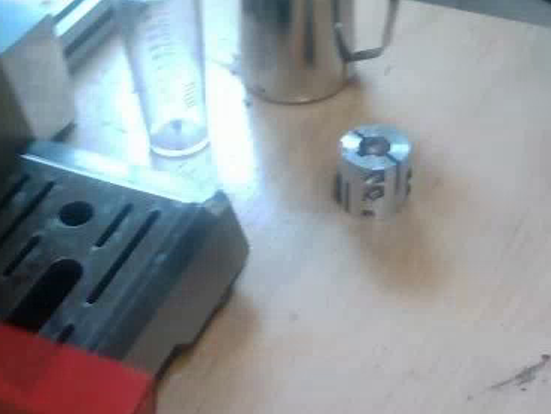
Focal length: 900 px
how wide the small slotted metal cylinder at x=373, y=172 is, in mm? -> Something like 43 millimeters.
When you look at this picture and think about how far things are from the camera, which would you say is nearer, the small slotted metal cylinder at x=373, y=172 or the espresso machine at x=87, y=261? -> That would be the espresso machine.
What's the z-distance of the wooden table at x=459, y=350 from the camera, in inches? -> The camera is 18.1 inches from the wooden table at x=459, y=350.
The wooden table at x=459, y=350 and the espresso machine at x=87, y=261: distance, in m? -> That's roughly 0.191 meters.
